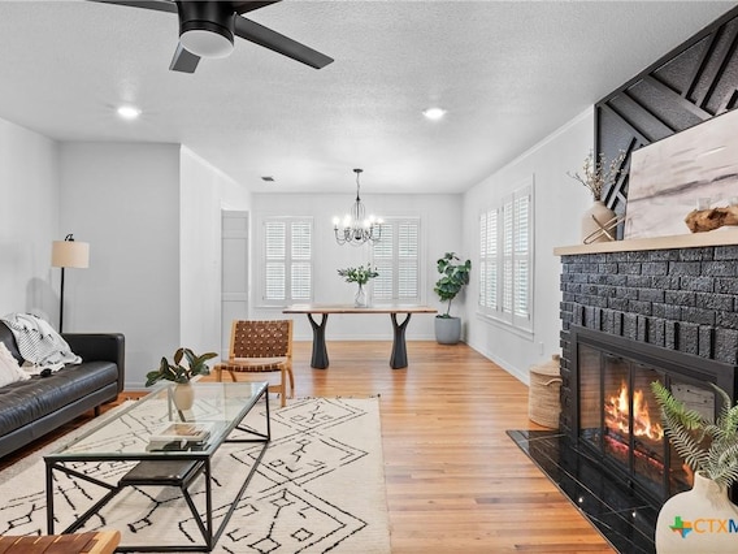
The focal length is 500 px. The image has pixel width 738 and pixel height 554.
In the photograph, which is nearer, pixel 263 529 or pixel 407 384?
pixel 263 529

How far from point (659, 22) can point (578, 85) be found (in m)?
0.85

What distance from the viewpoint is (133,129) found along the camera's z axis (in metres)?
4.61

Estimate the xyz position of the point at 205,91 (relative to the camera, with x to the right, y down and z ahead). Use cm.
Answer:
(-120, -136, 363)

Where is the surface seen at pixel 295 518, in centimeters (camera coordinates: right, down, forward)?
(-37, 122, 251)

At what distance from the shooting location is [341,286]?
8700mm

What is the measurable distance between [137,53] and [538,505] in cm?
346

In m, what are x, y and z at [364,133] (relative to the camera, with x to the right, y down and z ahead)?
(-0.04, -1.37, 4.71)

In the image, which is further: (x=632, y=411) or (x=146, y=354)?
(x=146, y=354)

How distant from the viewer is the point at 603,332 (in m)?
3.19

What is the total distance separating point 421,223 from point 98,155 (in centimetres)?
522

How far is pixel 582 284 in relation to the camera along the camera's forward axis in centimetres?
351

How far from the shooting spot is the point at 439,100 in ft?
12.3

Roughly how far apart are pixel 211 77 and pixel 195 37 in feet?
5.54

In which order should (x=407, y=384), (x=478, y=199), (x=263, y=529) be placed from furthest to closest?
(x=478, y=199)
(x=407, y=384)
(x=263, y=529)

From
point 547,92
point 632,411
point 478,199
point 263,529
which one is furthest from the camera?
point 478,199

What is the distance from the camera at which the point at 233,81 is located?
3407 millimetres

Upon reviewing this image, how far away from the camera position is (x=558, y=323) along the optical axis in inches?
182

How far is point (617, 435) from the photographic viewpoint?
305 cm

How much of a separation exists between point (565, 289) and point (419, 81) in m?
1.89

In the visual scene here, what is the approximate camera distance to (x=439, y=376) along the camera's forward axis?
585 centimetres

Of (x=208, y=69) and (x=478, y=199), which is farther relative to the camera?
(x=478, y=199)

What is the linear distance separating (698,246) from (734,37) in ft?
3.77
